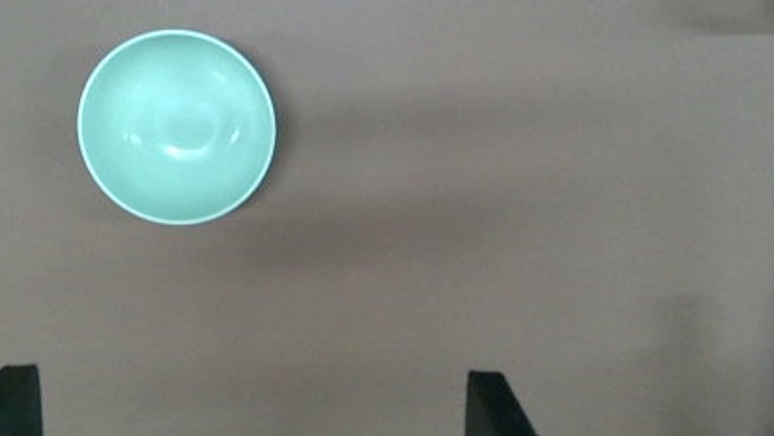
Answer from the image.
in-plane offset from the gripper axis to the pale mint-green bowl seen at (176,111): 8.3 cm left; 2.4 cm up
